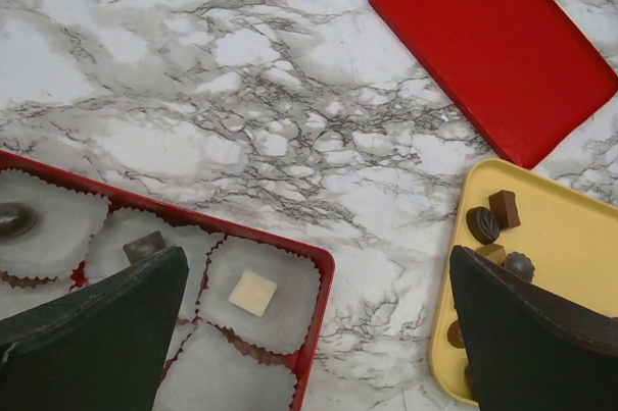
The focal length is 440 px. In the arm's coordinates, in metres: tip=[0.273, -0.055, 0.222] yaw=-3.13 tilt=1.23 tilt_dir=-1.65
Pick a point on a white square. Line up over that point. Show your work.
White square: at (253, 291)
Spot straight below the gripper: (262, 312)
Offset right in the image ~ -0.008 m
Offset up in the image ~ 0.015 m
Image right, in the arm's axes = (cos(yaw), sin(yaw)) = (cos(-3.13), sin(-3.13)) = (-1.000, -0.012)
Image up, in the arm's axes = (-sin(yaw), cos(yaw)) = (0.012, -1.000)
Move = offset right * image right + offset up * image up = -0.008 * (-1.000, -0.012) + 0.015 * (0.012, -1.000) = (0.008, -0.015) m
New position = tip + move = (0.273, -0.055) + (0.008, -0.015) = (0.281, -0.070) m
Distance to move = sqrt(0.008**2 + (-0.015)**2) = 0.017 m
Already lined up (within 0.02 m)? 0.017 < 0.02, so yes
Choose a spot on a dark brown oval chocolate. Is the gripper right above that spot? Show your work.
Dark brown oval chocolate: at (482, 224)
Spot straight below the gripper: (262, 312)
Offset right in the image ~ 0.190 m
Offset up in the image ~ 0.079 m
Image right, in the arm's axes = (cos(yaw), sin(yaw)) = (cos(-3.13), sin(-3.13)) = (-1.000, -0.012)
Image up, in the arm's axes = (-sin(yaw), cos(yaw)) = (0.012, -1.000)
Move = offset right * image right + offset up * image up = 0.190 * (-1.000, -0.012) + 0.079 * (0.012, -1.000) = (-0.189, -0.081) m
New position = tip + move = (0.273, -0.055) + (-0.189, -0.081) = (0.084, -0.136) m
Distance to move = sqrt((-0.189)**2 + (-0.081)**2) = 0.206 m
Lined up (within 0.02 m)? 0.206 >= 0.02, so no
